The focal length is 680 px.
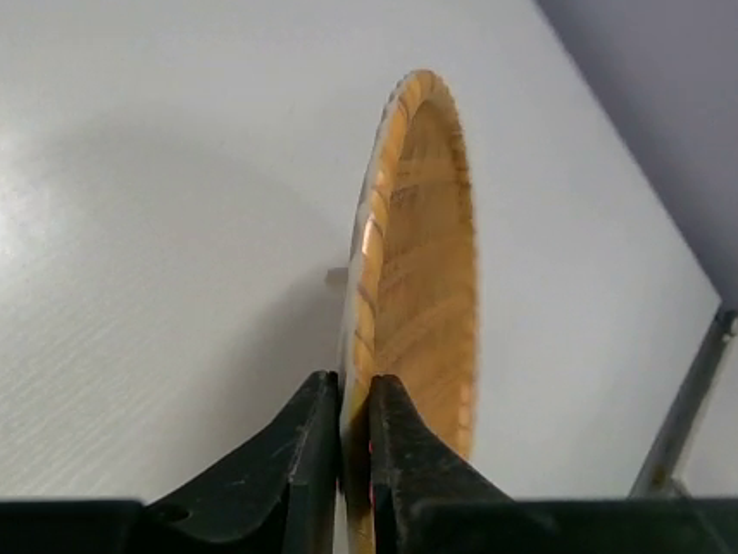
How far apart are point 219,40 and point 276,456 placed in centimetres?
25.8

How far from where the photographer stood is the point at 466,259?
26.2cm

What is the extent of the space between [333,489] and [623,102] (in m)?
0.457

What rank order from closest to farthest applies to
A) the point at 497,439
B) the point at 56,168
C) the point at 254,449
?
the point at 254,449 → the point at 56,168 → the point at 497,439

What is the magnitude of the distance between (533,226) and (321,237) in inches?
6.02

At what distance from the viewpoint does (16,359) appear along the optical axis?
222 millimetres

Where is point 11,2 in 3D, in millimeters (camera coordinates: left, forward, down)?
(134, 258, -103)

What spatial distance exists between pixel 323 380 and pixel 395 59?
27.9 centimetres

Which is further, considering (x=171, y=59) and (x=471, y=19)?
(x=471, y=19)

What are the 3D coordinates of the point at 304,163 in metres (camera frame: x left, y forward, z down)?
(0.030, 0.317, -0.052)

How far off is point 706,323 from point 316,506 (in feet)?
1.568

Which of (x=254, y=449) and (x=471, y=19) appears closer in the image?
(x=254, y=449)

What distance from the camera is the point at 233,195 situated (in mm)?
289

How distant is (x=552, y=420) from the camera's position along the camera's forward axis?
363 millimetres

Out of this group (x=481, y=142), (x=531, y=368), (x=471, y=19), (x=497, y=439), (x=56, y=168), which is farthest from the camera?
(x=471, y=19)

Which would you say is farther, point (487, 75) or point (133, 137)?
point (487, 75)

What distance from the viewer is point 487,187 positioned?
0.389 metres

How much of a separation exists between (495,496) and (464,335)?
185 millimetres

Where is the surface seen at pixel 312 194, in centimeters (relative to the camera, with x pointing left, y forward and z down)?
(2.6, 31.4, -3.8)

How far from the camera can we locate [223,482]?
85 mm

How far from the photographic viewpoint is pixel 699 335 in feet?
1.574

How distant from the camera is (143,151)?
27.1cm

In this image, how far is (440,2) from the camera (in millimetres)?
415
